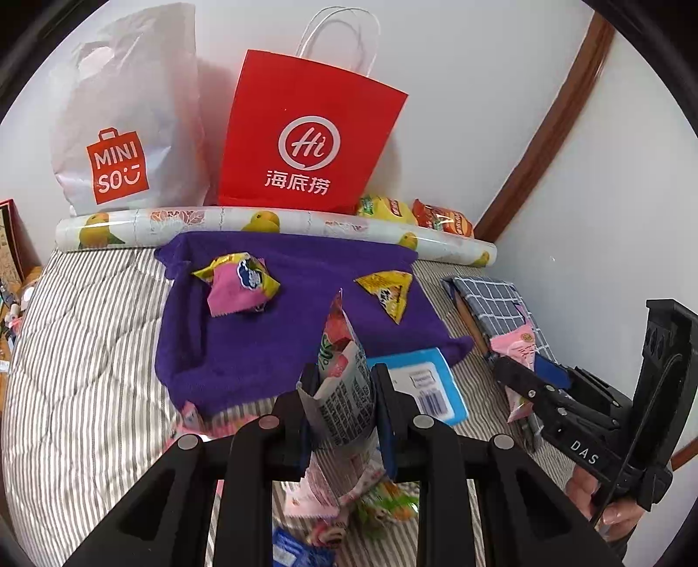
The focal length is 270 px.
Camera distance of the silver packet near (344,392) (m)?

0.08m

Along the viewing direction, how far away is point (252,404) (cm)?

23cm

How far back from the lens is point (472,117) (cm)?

43cm

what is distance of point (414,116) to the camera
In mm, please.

416mm

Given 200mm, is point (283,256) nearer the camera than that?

no

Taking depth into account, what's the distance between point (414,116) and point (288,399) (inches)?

21in

